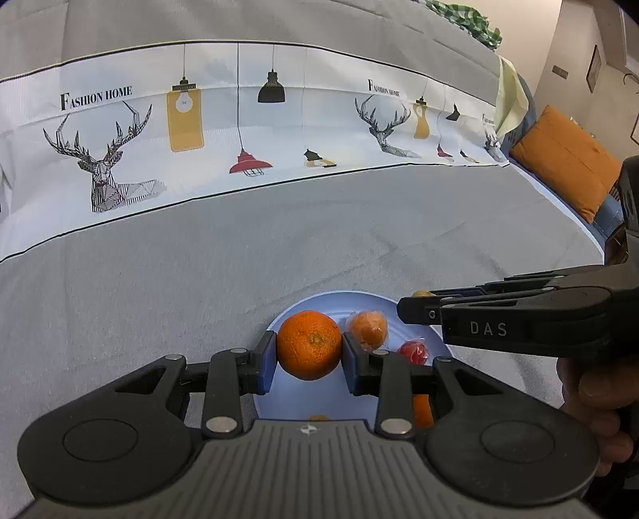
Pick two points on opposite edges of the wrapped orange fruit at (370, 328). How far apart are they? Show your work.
True size ~ 4.0 cm
Edges: (356, 313), (384, 344)
Apparent size = sqrt((384 - 356)**2 + (344 - 313)**2) = 42 px
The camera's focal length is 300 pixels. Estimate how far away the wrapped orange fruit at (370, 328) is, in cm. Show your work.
Depth = focal length * true size / apparent size = 300 * 4.0 / 42 = 28.6 cm
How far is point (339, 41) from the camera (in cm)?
49.2
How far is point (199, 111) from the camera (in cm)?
44.0
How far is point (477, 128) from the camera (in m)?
0.866
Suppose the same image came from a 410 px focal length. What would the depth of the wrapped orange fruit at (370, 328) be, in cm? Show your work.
Depth = focal length * true size / apparent size = 410 * 4.0 / 42 = 39.0 cm
